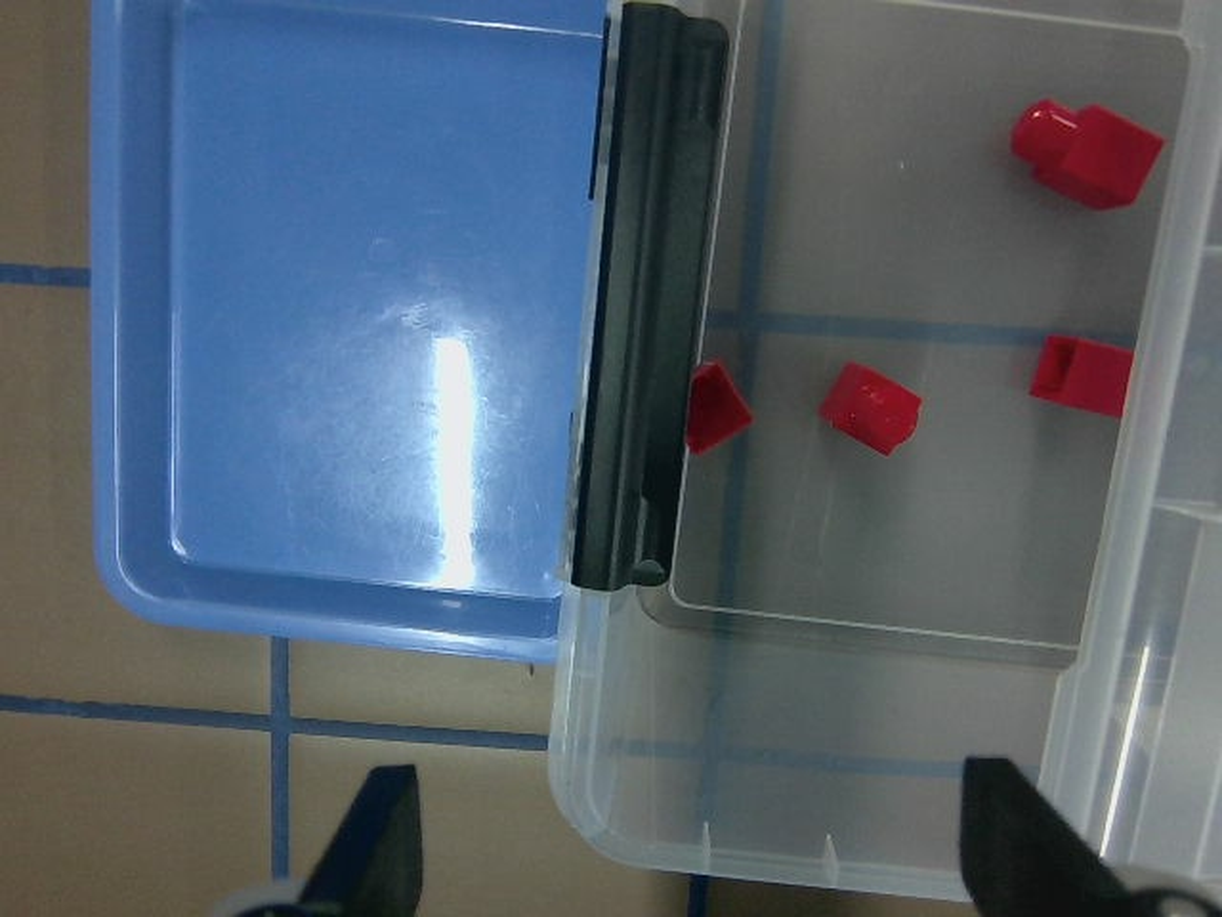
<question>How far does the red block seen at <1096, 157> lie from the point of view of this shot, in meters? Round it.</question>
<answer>0.39 meters.</answer>
